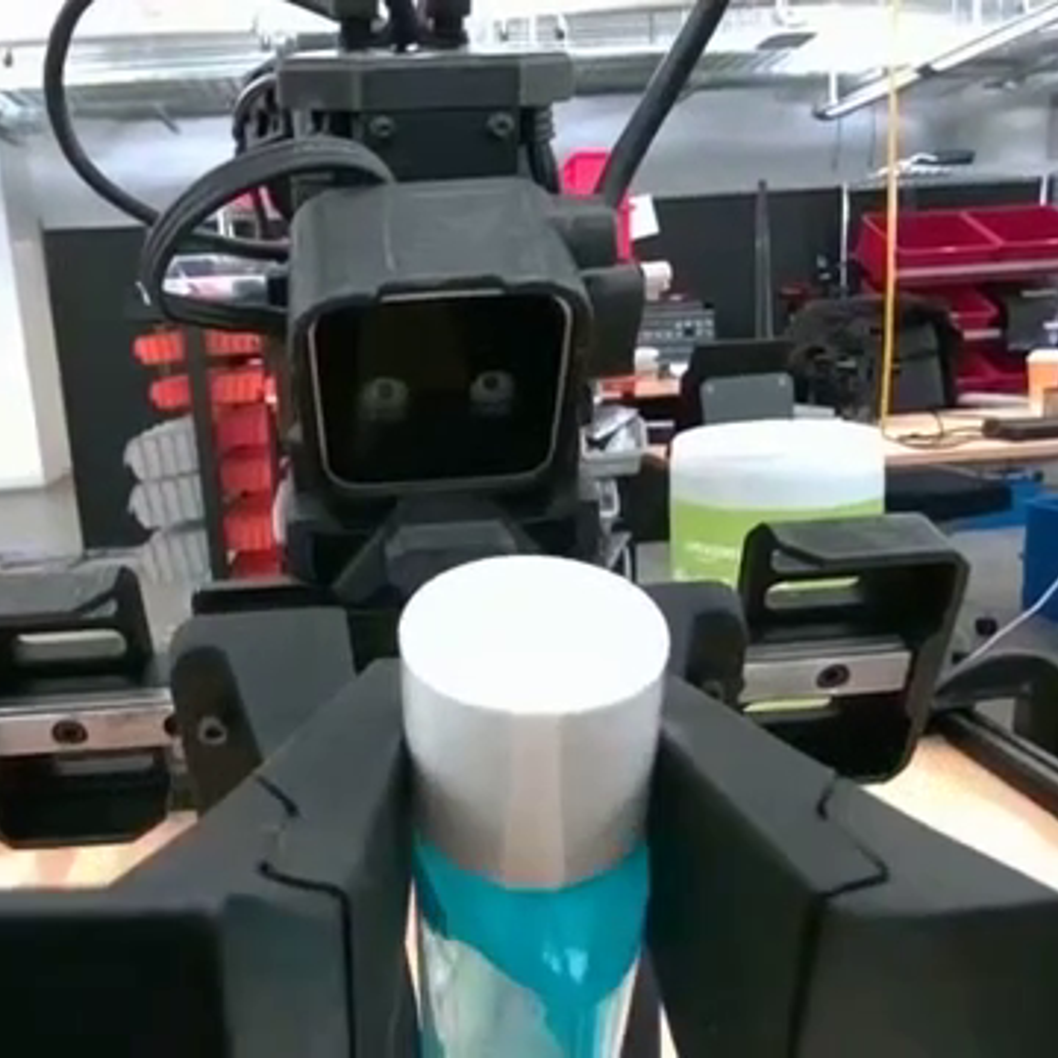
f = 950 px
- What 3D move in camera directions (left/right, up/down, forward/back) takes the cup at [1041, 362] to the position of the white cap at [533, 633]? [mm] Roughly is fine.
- 1682 millimeters left; 469 millimeters down; 2457 millimeters back.
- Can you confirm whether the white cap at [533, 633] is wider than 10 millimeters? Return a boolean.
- True
